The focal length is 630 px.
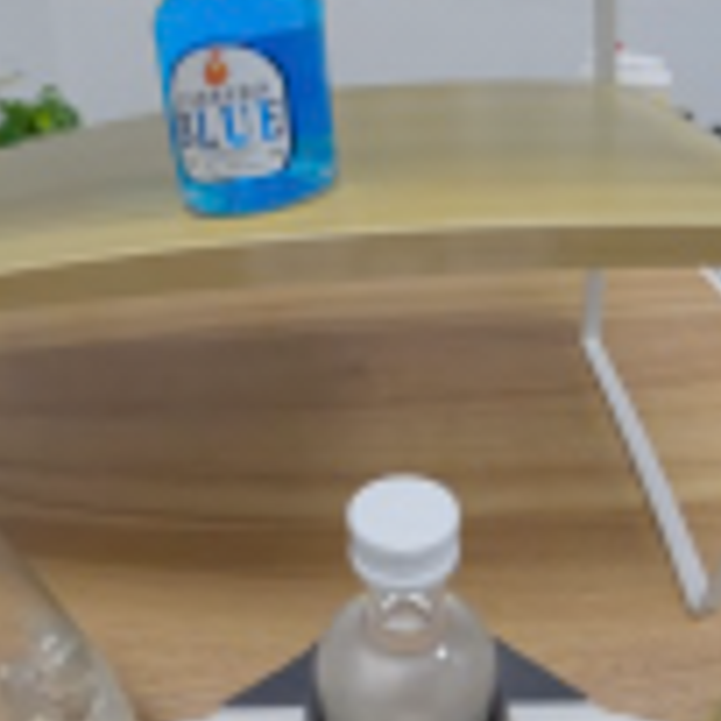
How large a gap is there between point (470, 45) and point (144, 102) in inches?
42.24

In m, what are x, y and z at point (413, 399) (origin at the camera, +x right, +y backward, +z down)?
(0.029, -0.334, 0.021)

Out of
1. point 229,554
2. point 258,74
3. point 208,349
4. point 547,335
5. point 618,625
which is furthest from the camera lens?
point 208,349

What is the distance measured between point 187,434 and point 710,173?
0.912 ft

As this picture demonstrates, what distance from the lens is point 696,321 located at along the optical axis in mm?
373

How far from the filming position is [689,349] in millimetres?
347

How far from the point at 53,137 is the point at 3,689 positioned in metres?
0.292

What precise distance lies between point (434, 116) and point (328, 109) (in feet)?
0.289

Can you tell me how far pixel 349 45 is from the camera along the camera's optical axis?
1.737 metres

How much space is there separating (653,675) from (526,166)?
178 millimetres

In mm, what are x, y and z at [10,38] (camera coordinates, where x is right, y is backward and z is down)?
(-1082, -1466, -971)

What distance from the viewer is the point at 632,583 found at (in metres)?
0.219

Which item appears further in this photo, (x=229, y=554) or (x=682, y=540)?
(x=229, y=554)

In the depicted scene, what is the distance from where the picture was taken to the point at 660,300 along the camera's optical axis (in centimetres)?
39.9

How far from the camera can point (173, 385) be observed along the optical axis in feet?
1.205

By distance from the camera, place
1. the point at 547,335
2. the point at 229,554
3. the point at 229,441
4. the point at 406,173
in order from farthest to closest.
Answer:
the point at 547,335, the point at 229,441, the point at 229,554, the point at 406,173

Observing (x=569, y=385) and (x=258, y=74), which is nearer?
(x=258, y=74)

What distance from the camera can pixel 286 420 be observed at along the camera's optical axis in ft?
1.081

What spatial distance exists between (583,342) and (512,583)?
0.593 ft

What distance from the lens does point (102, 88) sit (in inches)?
71.56

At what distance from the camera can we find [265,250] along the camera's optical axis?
0.125 meters

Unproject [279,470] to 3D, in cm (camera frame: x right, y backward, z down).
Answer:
(-4.0, -29.7, 5.4)

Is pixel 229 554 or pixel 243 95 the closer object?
pixel 243 95
